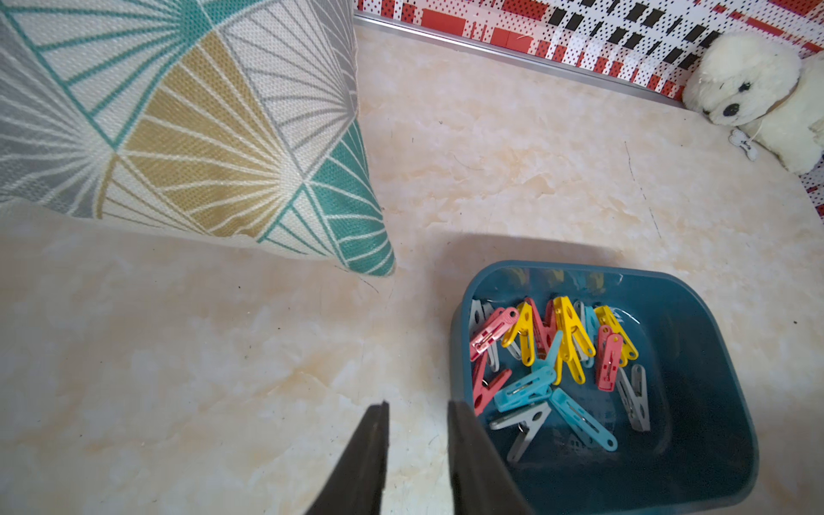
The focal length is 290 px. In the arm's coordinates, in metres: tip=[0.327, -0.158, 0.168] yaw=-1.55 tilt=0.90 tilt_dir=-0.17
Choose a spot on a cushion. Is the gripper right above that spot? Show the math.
Cushion: at (178, 111)
Spot straight below the gripper: (371, 399)
Gap right in the picture ≈ -0.110 m
Gap up in the picture ≈ 0.117 m
Picture right, in the arm's axes = (cos(yaw), sin(yaw)) = (cos(-1.55), sin(-1.55)) = (0.021, -1.000)
Picture up, in the arm's axes = (-sin(yaw), cos(yaw)) = (1.000, 0.021)
Move = gap right × picture right + gap up × picture up = -0.110 × (0.021, -1.000) + 0.117 × (1.000, 0.021) = (0.115, 0.112) m
Goal = tip + move = (0.327, -0.158) + (0.115, 0.112) = (0.442, -0.046) m
Distance to move = √(0.115² + 0.112²) = 0.161 m
Lined up (within 0.02 m)? 0.161 ≥ 0.02, so no
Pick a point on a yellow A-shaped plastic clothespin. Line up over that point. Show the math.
Yellow A-shaped plastic clothespin: at (568, 319)
Spot straight below the gripper: (371, 399)
Gap right in the picture ≈ 0.176 m
Gap up in the picture ≈ 0.064 m
Picture right, in the arm's axes = (cos(yaw), sin(yaw)) = (cos(-1.55), sin(-1.55)) = (0.021, -1.000)
Picture up, in the arm's axes = (-sin(yaw), cos(yaw)) = (1.000, 0.021)
Move = gap right × picture right + gap up × picture up = 0.176 × (0.021, -1.000) + 0.064 × (1.000, 0.021) = (0.068, -0.175) m
Goal = tip + move = (0.327, -0.158) + (0.068, -0.175) = (0.395, -0.333) m
Distance to move = √(0.068² + (-0.175)²) = 0.188 m
Lined up already (within 0.02 m)? 0.188 ≥ 0.02, so no
